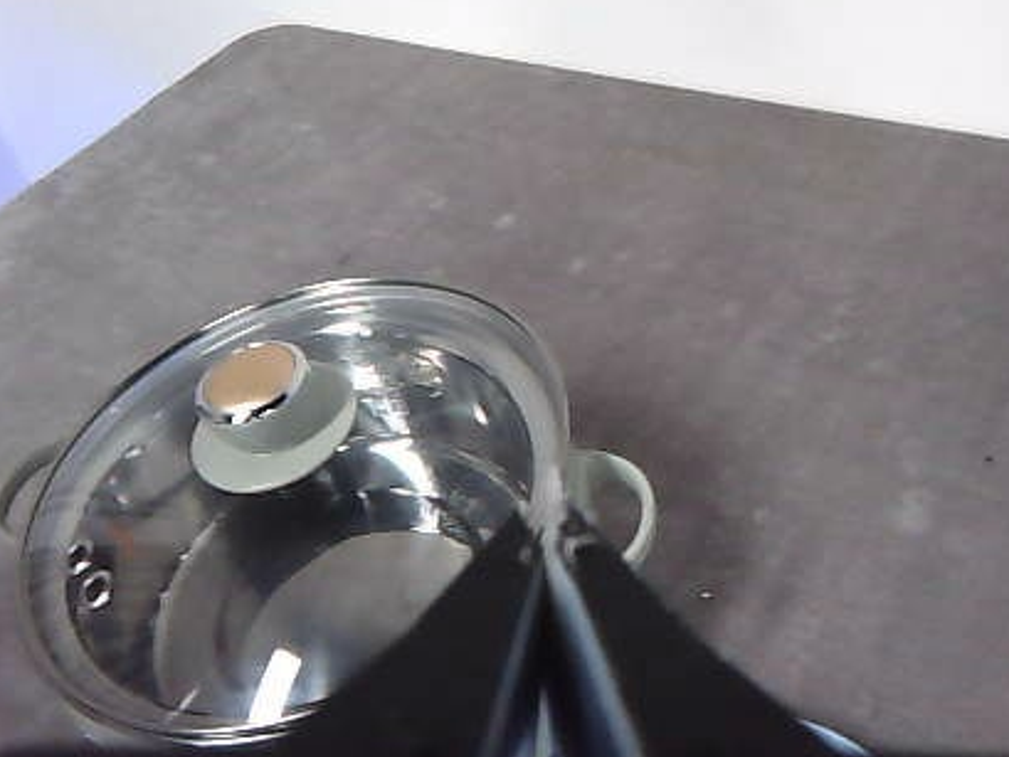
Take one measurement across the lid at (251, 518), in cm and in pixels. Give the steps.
Actual size ~ 23.5 cm
Endpoints: (54, 677), (506, 314)
Apparent size = sqrt((506 - 54)**2 + (677 - 314)**2) = 580 px
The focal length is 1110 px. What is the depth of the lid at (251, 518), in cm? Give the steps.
Depth = focal length * actual size / apparent size = 1110 * 23.5 / 580 = 45.0 cm
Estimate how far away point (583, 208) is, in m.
0.803
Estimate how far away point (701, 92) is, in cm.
89.2
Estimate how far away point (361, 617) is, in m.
0.564
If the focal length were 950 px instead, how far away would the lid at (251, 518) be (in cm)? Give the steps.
Depth = focal length * actual size / apparent size = 950 * 23.5 / 580 = 38.5 cm
